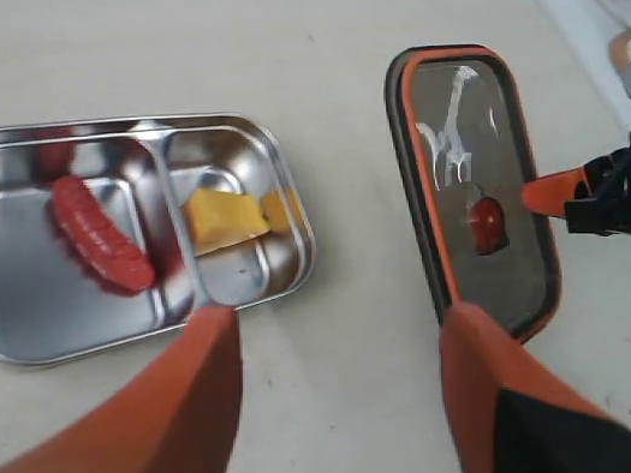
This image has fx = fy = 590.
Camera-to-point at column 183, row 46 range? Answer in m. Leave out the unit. 0.546
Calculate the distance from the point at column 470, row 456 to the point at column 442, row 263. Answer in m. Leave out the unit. 0.275
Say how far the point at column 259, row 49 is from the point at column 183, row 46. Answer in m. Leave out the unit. 0.079
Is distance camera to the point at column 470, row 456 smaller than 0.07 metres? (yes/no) No
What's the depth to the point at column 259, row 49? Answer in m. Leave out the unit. 0.588
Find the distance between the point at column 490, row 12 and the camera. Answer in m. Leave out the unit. 0.823
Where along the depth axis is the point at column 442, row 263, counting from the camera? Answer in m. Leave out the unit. 0.373
